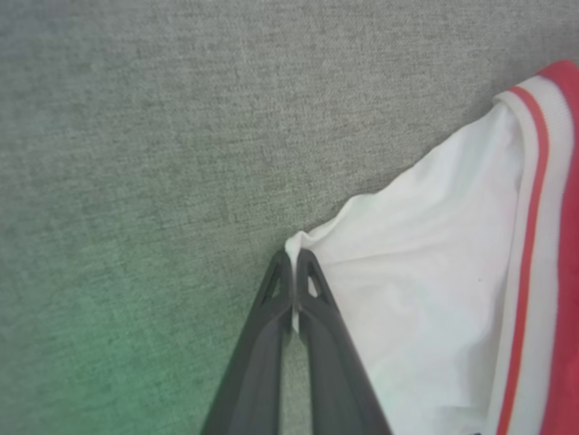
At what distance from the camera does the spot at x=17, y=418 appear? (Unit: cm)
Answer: The estimated depth of the spot at x=17, y=418 from the camera is 8.3 centimeters.
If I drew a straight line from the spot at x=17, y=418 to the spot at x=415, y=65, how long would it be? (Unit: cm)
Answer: The Euclidean distance from the spot at x=17, y=418 to the spot at x=415, y=65 measures 16.6 centimeters.
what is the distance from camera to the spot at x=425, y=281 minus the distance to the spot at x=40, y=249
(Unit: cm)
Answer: The extra depth of the spot at x=425, y=281 over the spot at x=40, y=249 is 2.7 centimeters.
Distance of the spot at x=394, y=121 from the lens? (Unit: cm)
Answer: The z-distance from the camera to the spot at x=394, y=121 is 10.0 centimeters.
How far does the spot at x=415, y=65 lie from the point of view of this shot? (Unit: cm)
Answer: Along the camera's viewing axis, the spot at x=415, y=65 is 9.9 centimeters out.
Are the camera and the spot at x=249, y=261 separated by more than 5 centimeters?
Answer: Yes.
